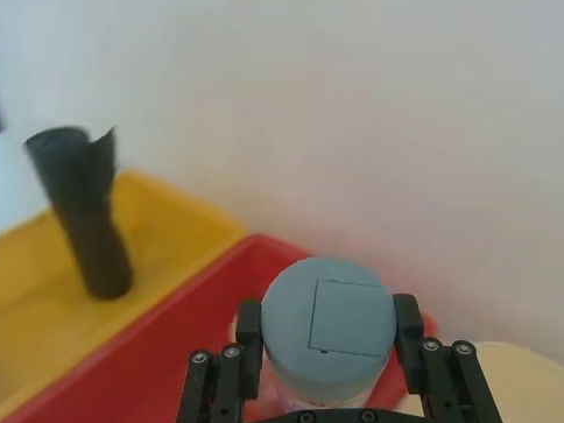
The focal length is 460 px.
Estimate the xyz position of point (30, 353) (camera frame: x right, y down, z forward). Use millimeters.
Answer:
(-196, 111, 364)

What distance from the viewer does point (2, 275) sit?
39.6cm

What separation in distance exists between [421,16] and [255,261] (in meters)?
0.203

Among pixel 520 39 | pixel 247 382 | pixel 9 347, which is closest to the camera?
pixel 247 382

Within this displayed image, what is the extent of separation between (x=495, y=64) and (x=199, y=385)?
221 millimetres

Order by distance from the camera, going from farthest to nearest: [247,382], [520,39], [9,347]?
[9,347]
[520,39]
[247,382]

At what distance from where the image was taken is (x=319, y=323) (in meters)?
0.154

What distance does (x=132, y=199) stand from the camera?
0.453 m

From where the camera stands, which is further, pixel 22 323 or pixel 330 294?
pixel 22 323

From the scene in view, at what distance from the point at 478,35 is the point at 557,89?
50 mm

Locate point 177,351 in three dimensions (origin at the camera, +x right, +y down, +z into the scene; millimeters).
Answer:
(-72, 98, 323)

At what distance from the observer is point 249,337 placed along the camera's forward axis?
15.2 centimetres

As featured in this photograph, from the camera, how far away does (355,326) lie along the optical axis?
0.152m

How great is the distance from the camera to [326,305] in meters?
0.157

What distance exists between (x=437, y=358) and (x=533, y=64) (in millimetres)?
175

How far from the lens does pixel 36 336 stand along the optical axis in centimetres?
37.6

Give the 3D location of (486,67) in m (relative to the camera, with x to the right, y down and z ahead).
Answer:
(0.113, -0.080, 0.248)

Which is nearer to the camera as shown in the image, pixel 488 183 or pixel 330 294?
pixel 330 294

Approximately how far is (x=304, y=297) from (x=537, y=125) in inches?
6.95

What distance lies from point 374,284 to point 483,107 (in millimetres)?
155

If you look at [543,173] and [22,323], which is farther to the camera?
[22,323]

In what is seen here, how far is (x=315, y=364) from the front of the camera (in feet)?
0.486

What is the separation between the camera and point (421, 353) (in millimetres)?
145
